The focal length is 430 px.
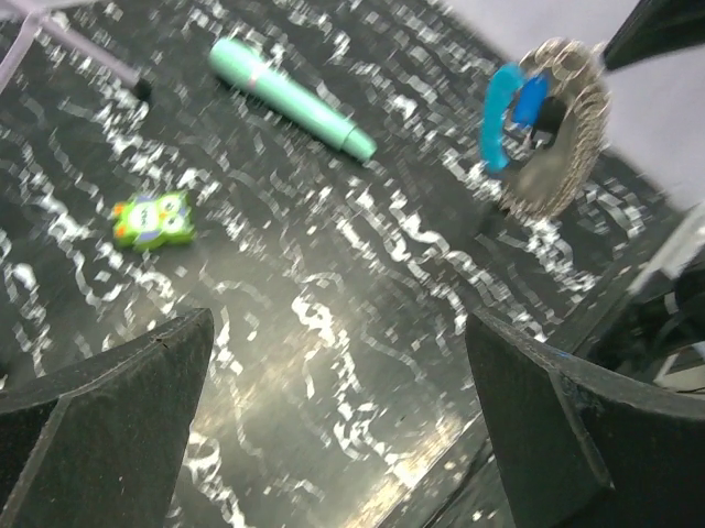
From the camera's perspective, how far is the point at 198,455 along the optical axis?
35.1 cm

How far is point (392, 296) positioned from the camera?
0.462m

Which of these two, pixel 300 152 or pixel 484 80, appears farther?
pixel 484 80

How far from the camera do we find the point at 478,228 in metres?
0.536

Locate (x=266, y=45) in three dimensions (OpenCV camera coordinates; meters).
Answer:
(-0.111, -0.314, 0.605)

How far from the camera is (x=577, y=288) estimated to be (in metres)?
0.528

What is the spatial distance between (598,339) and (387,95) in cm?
42.1

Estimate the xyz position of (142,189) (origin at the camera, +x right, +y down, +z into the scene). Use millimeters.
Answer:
(-214, -82, 454)

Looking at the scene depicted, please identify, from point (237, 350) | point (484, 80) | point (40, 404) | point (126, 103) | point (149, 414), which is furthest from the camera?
point (484, 80)

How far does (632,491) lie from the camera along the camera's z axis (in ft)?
0.217

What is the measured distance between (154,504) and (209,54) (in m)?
0.595

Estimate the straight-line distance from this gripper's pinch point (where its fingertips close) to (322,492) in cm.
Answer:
27.1

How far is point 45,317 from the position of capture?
37.4cm

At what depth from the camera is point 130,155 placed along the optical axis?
470 millimetres

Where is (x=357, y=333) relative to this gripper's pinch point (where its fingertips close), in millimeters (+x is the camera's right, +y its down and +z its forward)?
(15, 48, 285)

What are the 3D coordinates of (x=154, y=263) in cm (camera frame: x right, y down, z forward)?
(-18.5, -0.4, 41.9)

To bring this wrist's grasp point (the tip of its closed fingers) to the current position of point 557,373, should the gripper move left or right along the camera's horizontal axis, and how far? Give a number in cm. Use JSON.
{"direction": "right", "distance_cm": 4.7}

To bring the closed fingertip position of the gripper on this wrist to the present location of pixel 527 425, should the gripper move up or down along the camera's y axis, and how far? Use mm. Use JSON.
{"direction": "down", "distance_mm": 19}

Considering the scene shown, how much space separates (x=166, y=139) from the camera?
0.492 m

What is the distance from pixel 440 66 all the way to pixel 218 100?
354 mm

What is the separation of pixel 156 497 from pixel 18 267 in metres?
0.381

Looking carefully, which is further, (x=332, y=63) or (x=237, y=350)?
(x=332, y=63)

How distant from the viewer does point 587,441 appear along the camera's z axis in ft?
0.253

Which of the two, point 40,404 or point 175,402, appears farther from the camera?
point 175,402

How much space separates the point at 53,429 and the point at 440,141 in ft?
1.937

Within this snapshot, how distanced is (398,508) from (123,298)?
0.309 metres

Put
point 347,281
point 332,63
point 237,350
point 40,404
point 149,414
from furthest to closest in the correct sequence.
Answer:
point 332,63
point 347,281
point 237,350
point 149,414
point 40,404
